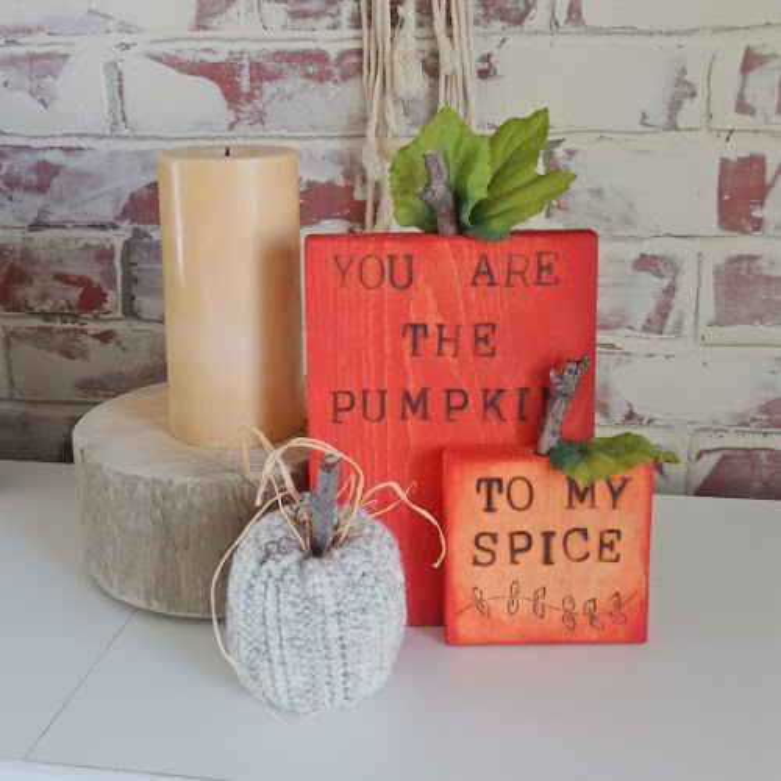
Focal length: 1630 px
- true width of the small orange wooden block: 0.08 m
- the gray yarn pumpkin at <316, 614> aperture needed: 0.08 m
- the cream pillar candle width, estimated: 0.06 m
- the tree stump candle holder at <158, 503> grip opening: 0.11 m
